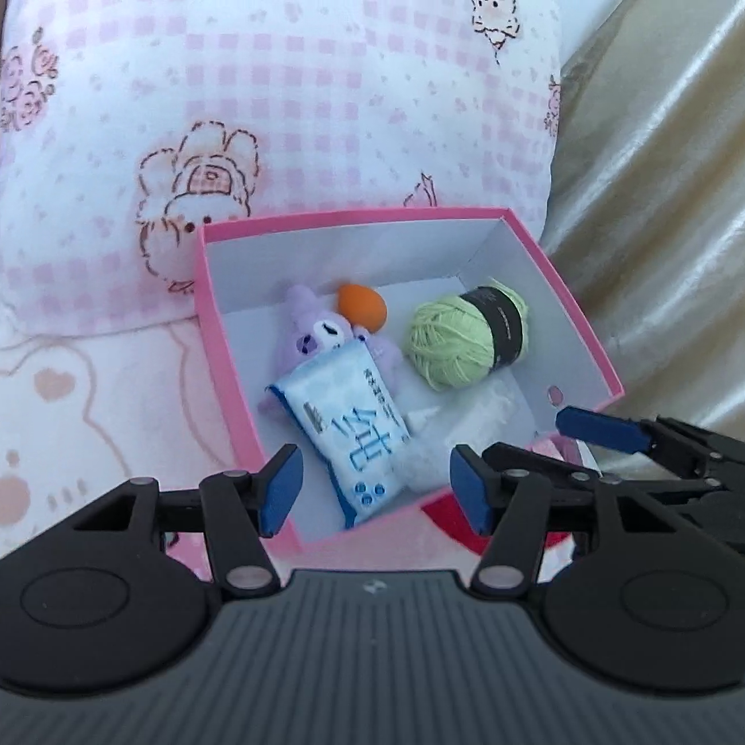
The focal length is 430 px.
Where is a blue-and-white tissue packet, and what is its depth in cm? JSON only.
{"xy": [352, 442], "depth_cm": 28.9}
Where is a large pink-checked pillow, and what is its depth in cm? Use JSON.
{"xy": [283, 115], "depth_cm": 29.3}
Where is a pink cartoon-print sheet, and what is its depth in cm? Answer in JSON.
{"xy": [25, 402], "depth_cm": 24.0}
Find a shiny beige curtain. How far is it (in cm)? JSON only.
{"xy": [713, 201], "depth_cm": 43.3}
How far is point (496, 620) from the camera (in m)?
0.050
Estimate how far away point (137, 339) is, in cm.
30.3
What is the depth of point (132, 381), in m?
0.286
